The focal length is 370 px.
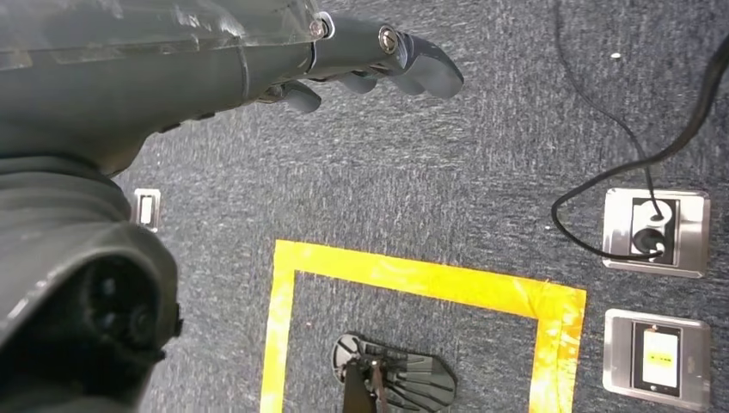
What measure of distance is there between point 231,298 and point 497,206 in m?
0.651

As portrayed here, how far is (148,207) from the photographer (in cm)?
106.5

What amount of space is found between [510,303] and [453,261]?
0.366 feet

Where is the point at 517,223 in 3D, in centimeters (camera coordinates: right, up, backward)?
(24.6, -3.2, -59.6)

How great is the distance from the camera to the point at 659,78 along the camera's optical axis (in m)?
0.521

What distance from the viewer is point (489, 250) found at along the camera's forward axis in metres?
0.615

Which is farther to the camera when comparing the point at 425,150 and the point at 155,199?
the point at 155,199

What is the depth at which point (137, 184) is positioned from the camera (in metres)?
1.091

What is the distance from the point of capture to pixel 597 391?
0.536 m

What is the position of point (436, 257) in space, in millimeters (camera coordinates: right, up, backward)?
(126, -96, -657)

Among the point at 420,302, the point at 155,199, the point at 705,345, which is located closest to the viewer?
the point at 705,345

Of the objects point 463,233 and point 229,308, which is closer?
point 463,233

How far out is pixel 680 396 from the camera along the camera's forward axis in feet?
1.611

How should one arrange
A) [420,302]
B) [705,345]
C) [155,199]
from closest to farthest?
[705,345] < [420,302] < [155,199]

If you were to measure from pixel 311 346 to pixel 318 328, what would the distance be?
0.044 meters

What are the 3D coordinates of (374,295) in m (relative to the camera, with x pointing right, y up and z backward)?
(0.018, -0.177, -0.713)

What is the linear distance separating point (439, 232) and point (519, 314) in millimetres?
183

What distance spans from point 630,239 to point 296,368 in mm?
667

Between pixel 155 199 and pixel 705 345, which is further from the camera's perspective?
pixel 155 199

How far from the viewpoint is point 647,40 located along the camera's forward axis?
0.529m

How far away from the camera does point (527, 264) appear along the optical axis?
587mm

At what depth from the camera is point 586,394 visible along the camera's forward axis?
1.779 feet

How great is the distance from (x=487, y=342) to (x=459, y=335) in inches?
1.81
